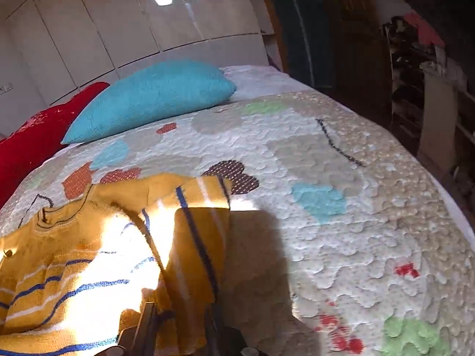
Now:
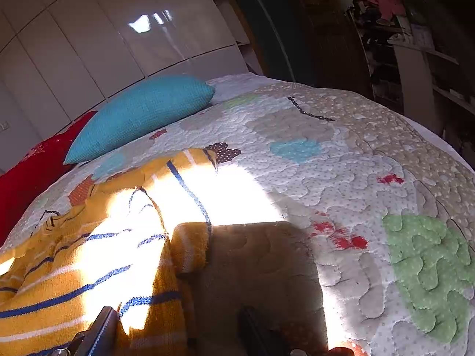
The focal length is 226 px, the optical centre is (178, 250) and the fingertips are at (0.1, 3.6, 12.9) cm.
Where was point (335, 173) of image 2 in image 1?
[356, 248]
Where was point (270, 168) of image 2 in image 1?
[289, 221]
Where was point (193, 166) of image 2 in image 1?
[206, 203]
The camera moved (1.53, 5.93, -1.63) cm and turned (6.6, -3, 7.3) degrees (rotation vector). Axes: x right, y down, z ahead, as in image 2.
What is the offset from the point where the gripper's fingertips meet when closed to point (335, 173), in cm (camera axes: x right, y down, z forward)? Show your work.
Match in image 1: (356, 248)
Lens distortion: too large to triangulate
Estimated depth ≈ 14.5 cm
Right of the camera ≈ 13.0 cm
Down from the camera ≈ -6.4 cm
Offset = (right, down, depth) - fingertips = (13.0, -6.4, 14.5) - (0.1, 3.6, 12.9) = (12.9, -10.0, 1.6) cm
Between the fingers? no
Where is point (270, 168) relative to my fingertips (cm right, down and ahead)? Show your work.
Match in image 1: (289, 221)
Lens distortion: too large to triangulate
Estimated depth ≈ 18.8 cm
Right of the camera ≈ 8.6 cm
Down from the camera ≈ -7.6 cm
Offset = (right, down, depth) - fingertips = (8.6, -7.6, 18.8) - (0.1, 3.6, 12.9) = (8.5, -11.2, 5.9) cm
Between the fingers? no
